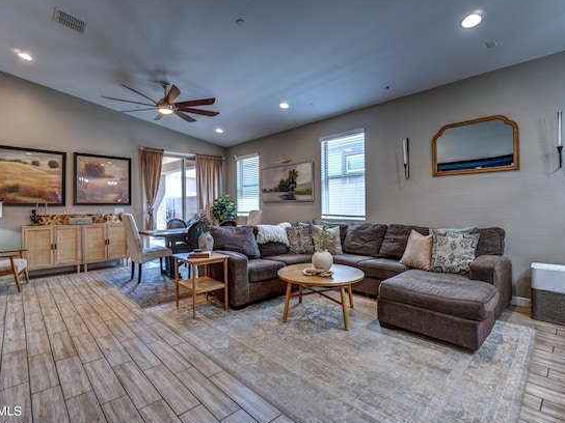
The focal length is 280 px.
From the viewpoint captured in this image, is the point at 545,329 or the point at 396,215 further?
the point at 396,215

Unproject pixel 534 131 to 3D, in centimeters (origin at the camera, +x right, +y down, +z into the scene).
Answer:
(287, -92, 321)

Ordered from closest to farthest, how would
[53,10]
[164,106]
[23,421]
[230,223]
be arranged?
[23,421]
[53,10]
[164,106]
[230,223]

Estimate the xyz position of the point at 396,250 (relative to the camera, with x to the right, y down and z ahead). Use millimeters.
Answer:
(1562, 533, 3861)

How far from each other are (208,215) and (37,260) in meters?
3.43

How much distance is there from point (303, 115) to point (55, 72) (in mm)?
4160

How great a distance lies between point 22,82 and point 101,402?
19.0ft

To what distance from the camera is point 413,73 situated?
140 inches

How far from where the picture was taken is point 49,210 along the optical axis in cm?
517

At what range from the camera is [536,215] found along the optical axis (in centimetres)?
322

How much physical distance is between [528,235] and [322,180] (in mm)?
3033

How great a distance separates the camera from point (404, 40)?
2.99 m

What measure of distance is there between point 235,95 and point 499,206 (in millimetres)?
4109

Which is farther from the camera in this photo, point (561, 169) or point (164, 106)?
point (164, 106)

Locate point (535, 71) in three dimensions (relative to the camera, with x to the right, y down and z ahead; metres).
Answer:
(2.86, -1.59, 3.18)

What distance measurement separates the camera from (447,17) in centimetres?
262

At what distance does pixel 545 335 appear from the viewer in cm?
264

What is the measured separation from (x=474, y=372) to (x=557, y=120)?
9.43ft

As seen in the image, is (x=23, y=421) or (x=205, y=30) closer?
(x=23, y=421)

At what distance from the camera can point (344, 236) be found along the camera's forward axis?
4.54 m

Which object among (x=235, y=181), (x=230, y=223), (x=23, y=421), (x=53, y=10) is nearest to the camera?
(x=23, y=421)

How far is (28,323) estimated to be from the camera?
2.98 meters

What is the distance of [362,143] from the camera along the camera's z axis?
4.71 metres
